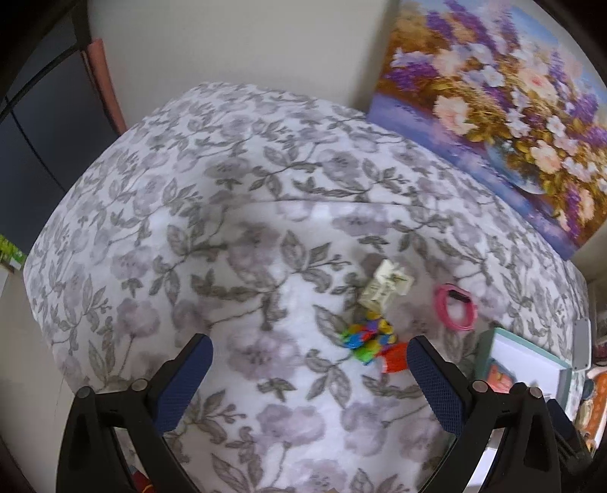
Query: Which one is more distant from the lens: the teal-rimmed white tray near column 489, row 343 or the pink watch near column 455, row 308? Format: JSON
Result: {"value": "pink watch"}
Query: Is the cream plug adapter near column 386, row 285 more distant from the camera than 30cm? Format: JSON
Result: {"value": false}
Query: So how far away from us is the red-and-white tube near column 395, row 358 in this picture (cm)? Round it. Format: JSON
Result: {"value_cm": 20}
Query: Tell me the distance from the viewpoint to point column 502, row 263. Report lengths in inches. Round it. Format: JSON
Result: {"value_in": 11}
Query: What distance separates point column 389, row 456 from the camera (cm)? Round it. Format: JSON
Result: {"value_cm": 17}
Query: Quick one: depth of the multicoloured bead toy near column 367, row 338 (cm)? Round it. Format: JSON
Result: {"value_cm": 20}
